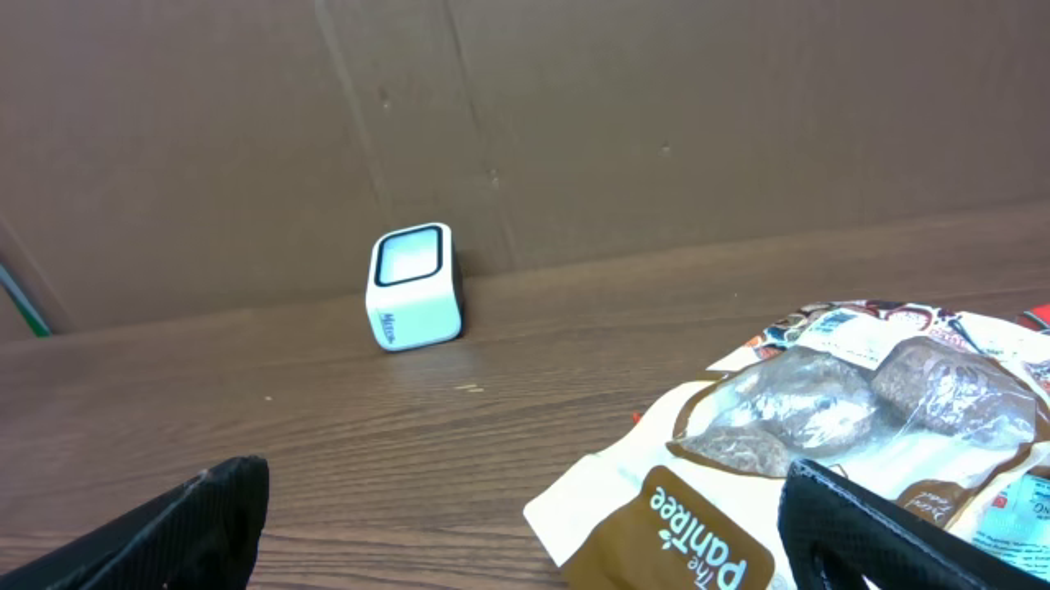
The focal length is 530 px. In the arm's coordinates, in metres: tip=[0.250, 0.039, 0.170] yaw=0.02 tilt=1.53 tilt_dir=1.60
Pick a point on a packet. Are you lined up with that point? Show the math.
Packet: pixel (888, 390)
Going straight down, the gripper lands: below the picture
Error right in the picture ≈ 0.142 m
Error up in the picture ≈ 0.121 m
Picture right, in the arm's axes = (cos(yaw), sin(yaw)) = (cos(0.02), sin(0.02)) = (1.000, 0.020)
Picture up, in the arm's axes = (-sin(yaw), cos(yaw)) = (-0.020, 1.000)
Move = error right · picture right + error up · picture up = 0.142 · (1.000, 0.020) + 0.121 · (-0.020, 1.000) = (0.140, 0.124) m
New position = tip + move = (0.250, 0.039) + (0.140, 0.124) = (0.390, 0.163) m
Distance to move = √(0.140² + 0.124²) = 0.187 m
Lined up (within 0.02 m)? 0.187 ≥ 0.02, so no
